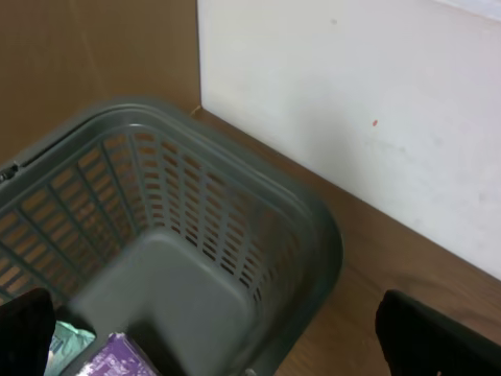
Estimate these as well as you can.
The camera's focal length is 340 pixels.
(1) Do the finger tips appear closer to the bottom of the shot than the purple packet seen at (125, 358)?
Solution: no
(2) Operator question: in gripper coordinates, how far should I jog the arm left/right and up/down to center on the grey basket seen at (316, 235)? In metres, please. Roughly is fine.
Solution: 0.09 meters right, then 0.09 meters down
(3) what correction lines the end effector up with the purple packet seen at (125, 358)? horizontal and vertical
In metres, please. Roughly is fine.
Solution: 0.10 meters left, then 0.28 meters down
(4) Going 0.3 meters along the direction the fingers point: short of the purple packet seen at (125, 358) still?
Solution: no
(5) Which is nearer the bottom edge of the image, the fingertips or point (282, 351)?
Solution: point (282, 351)
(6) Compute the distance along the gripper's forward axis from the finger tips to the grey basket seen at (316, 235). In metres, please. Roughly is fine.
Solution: roughly 0.17 meters
